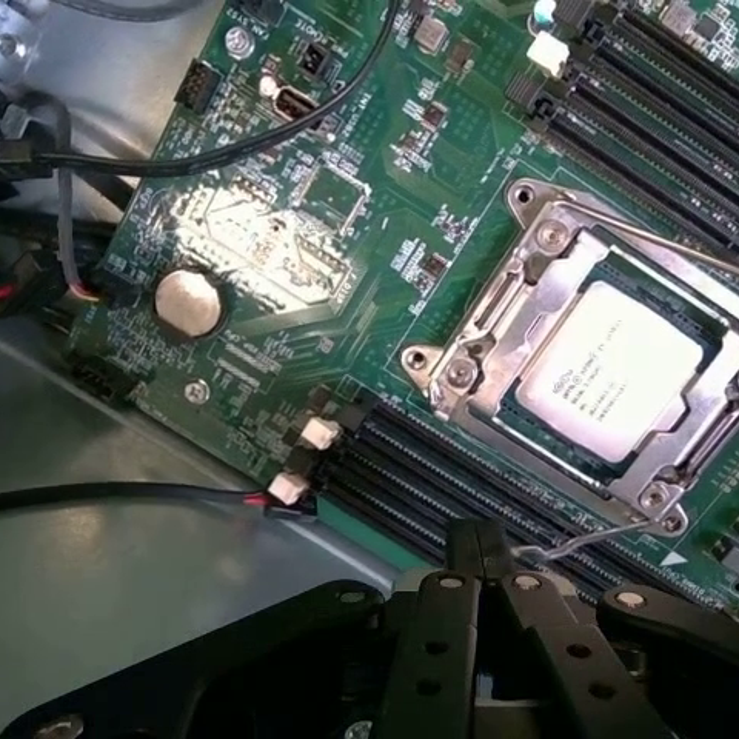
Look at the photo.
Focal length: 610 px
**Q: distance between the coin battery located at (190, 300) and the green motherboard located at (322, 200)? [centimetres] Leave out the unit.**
4.9

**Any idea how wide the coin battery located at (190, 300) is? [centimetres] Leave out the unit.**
2.2

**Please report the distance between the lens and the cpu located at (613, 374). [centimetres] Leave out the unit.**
17.0

